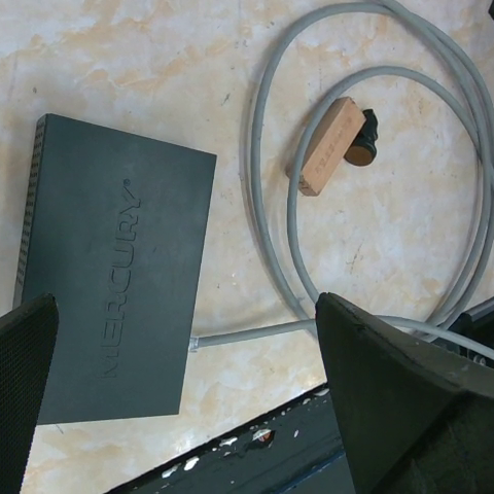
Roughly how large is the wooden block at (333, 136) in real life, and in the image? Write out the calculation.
True span ≈ 7.7 cm
Endpoints: (300, 191), (353, 103)
Apparent span = √((353 − 300)² + (191 − 103)²) = 103 px
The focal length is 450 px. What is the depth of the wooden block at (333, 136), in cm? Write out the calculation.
Distance = focal length × true span ÷ apparent span = 450 × 7.7 ÷ 103 = 33.6 cm
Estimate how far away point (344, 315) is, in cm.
12.4
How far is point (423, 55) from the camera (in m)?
0.381
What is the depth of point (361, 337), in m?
0.111
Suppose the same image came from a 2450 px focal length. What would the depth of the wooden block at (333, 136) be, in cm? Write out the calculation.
Distance = focal length × true span ÷ apparent span = 2450 × 7.7 ÷ 103 = 183.2 cm
